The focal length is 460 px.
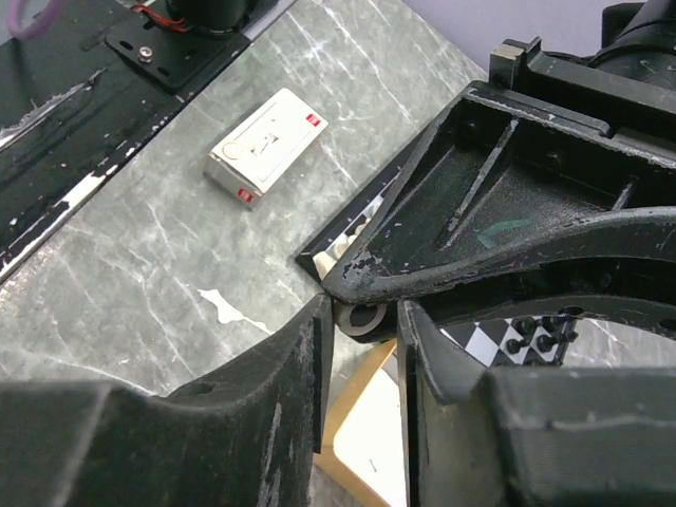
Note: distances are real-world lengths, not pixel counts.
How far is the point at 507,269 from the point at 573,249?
19mm

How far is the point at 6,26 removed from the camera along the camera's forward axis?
377mm

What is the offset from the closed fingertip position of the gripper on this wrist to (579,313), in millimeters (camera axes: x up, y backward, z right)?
(-3, -4, 76)

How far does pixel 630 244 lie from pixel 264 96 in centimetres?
40.6

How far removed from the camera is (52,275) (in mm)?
328

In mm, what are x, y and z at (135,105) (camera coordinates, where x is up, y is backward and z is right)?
(124, -399, -168)

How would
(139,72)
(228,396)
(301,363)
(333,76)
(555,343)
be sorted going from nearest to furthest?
(228,396), (301,363), (139,72), (555,343), (333,76)

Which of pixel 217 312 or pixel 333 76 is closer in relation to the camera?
pixel 217 312

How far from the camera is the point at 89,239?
0.346 m

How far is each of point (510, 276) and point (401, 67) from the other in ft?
1.611

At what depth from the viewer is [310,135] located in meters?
0.423

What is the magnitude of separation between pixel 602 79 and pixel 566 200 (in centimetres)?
3.9

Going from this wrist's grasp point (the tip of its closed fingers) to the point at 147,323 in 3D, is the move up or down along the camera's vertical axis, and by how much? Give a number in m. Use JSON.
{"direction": "down", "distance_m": 0.032}

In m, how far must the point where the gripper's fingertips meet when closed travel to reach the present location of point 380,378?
0.265

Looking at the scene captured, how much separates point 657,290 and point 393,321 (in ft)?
0.281

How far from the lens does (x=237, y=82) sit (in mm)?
454

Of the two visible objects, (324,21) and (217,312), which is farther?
(324,21)

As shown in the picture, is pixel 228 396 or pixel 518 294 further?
pixel 518 294

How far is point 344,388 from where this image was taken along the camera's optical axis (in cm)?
37.7

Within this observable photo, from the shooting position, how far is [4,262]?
0.319 m

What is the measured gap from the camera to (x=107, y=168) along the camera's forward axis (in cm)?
37.0

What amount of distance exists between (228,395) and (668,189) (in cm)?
12.3

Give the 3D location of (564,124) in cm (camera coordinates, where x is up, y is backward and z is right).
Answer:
(3.9, -13.1, 6.8)

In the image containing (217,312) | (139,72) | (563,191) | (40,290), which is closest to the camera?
(563,191)

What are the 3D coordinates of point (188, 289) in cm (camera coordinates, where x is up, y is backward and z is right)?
(-2.8, -36.1, -11.3)

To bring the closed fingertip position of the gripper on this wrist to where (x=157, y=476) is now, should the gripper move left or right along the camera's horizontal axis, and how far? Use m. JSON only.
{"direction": "left", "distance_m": 0.026}

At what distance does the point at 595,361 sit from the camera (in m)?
0.521
